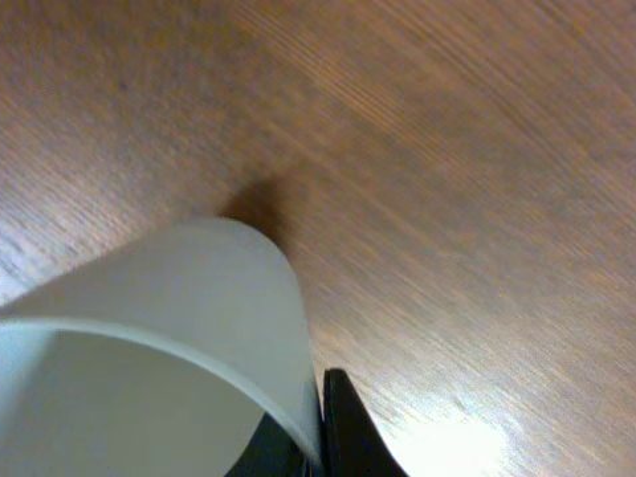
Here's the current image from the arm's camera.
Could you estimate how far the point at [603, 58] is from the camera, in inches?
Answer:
5.4 in.
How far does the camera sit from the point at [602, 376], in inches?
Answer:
6.5 in.
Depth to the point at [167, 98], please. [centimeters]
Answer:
15.0 cm.
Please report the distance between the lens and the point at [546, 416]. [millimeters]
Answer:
172 mm.
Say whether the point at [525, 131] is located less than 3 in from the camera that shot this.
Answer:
Nope.
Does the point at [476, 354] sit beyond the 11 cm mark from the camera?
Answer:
Yep.
